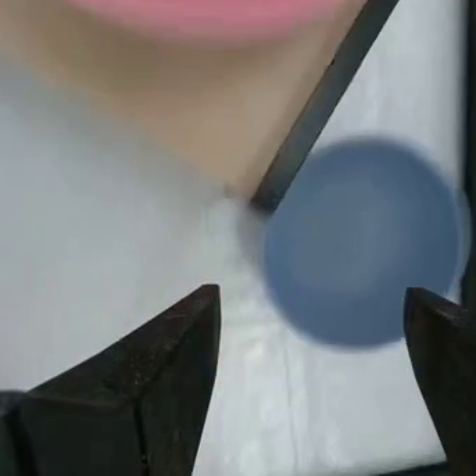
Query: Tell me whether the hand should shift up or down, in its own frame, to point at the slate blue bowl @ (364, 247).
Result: Move down.
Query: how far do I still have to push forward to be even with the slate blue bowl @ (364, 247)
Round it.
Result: 27 centimetres in the pointing direction.
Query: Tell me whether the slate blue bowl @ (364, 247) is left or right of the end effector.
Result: Confirmed: right.
